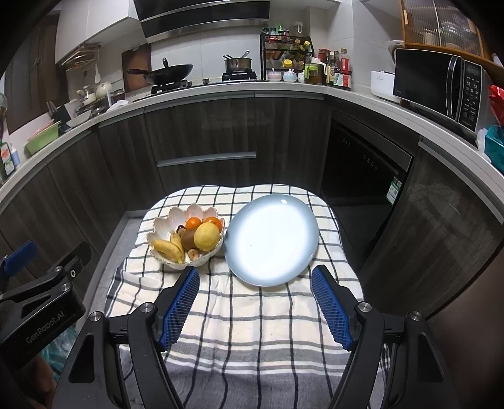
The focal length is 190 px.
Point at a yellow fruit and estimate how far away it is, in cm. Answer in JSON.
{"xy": [207, 236], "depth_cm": 38.9}
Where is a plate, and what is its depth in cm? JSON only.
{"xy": [272, 238], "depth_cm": 49.1}
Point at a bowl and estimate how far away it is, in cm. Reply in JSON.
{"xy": [177, 216], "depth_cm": 50.2}
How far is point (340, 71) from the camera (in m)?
0.750
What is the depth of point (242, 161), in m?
1.060
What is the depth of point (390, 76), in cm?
56.2
